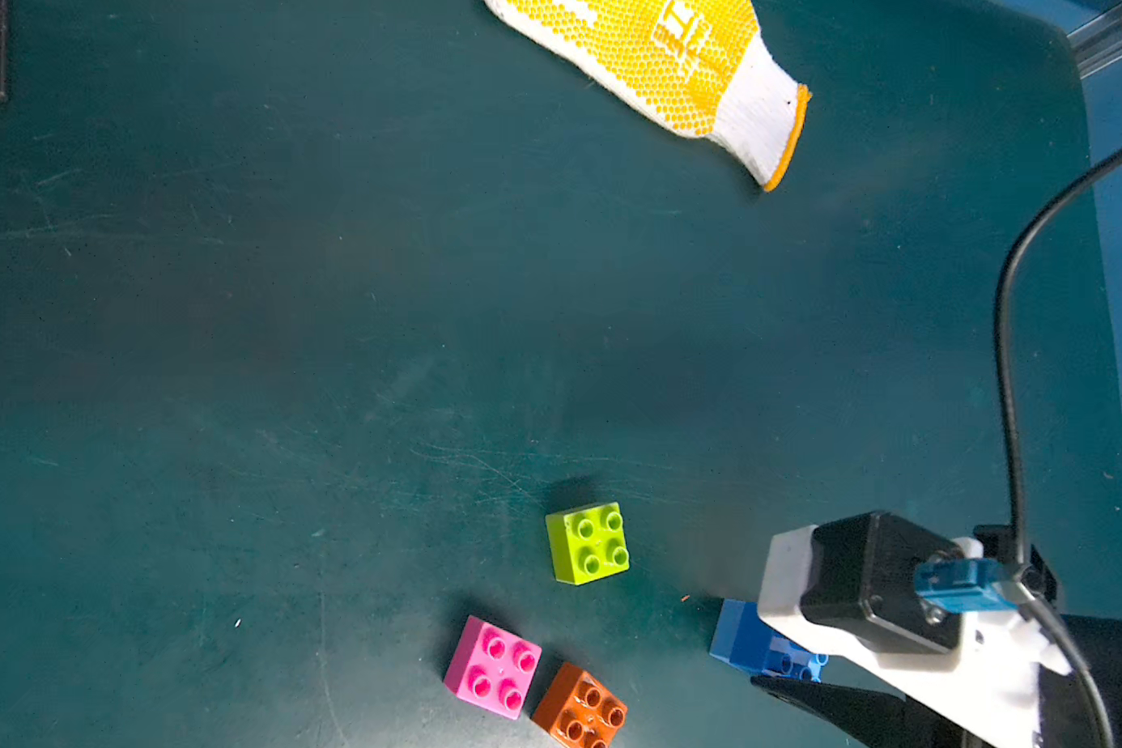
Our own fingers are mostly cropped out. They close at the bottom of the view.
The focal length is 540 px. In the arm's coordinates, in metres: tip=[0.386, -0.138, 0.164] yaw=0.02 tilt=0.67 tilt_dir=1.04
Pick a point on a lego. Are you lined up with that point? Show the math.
Lego: at (490, 672)
Going straight down, the gripper lands at: (359, 596)
Gap right in the image ≈ 0.053 m
Gap up in the image ≈ -0.031 m
Image right, in the arm's axes = (cos(yaw), sin(yaw)) = (cos(0.02), sin(0.02)) = (1.000, 0.020)
Image up, in the arm's axes = (-sin(yaw), cos(yaw)) = (-0.020, 1.000)
Move = gap right * image right + gap up * image up = 0.053 * (1.000, 0.020) + (-0.031) * (-0.020, 1.000) = (0.054, -0.030) m
New position = tip + move = (0.386, -0.138) + (0.054, -0.030) = (0.440, -0.168) m
Length of the move = sqrt(0.054^2 + (-0.030)^2) = 0.062 m
Lined up (within 0.02 m)? 0.062 >= 0.02, so no
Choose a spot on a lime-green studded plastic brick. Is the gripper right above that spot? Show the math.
Lime-green studded plastic brick: at (588, 530)
Going straight down, the gripper lands at: (359, 596)
Gap right in the image ≈ 0.103 m
Gap up in the image ≈ 0.024 m
Image right, in the arm's axes = (cos(yaw), sin(yaw)) = (cos(0.02), sin(0.02)) = (1.000, 0.020)
Image up, in the arm's axes = (-sin(yaw), cos(yaw)) = (-0.020, 1.000)
Move = gap right * image right + gap up * image up = 0.103 * (1.000, 0.020) + 0.024 * (-0.020, 1.000) = (0.103, 0.026) m
New position = tip + move = (0.386, -0.138) + (0.103, 0.026) = (0.489, -0.112) m
Length of the move = sqrt(0.103^2 + 0.026^2) = 0.106 m
Lined up (within 0.02 m)? 0.106 >= 0.02, so no
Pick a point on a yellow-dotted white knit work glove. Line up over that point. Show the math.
Yellow-dotted white knit work glove: at (636, 7)
Going straight down, the gripper lands at: (359, 596)
Gap right in the image ≈ 0.140 m
Gap up in the image ≈ 0.284 m
Image right, in the arm's axes = (cos(yaw), sin(yaw)) = (cos(0.02), sin(0.02)) = (1.000, 0.020)
Image up, in the arm's axes = (-sin(yaw), cos(yaw)) = (-0.020, 1.000)
Move = gap right * image right + gap up * image up = 0.140 * (1.000, 0.020) + 0.284 * (-0.020, 1.000) = (0.134, 0.287) m
New position = tip + move = (0.386, -0.138) + (0.134, 0.287) = (0.520, 0.149) m
Length of the move = sqrt(0.134^2 + 0.287^2) = 0.317 m
Lined up before moving (within 0.02 m)? 0.317 >= 0.02, so no
